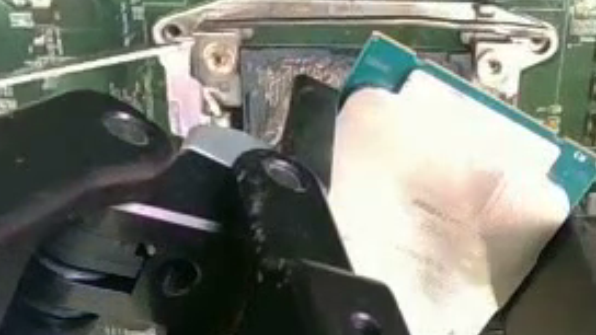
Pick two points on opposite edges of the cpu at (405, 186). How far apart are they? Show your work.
True span ~ 4.1 cm
Edge pixels: (336, 135), (526, 275)
Apparent span = sqrt((526 - 336)**2 + (275 - 135)**2) = 236 px
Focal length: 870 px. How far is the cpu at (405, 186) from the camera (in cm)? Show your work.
Distance from the camera = focal length * true span / apparent span = 870 * 4.1 / 236 = 15.1 cm
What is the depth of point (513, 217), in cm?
14.4
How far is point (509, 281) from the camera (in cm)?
15.0
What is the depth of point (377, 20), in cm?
21.8
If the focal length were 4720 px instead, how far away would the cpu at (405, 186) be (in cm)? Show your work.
Distance from the camera = focal length * true span / apparent span = 4720 * 4.1 / 236 = 82.0 cm
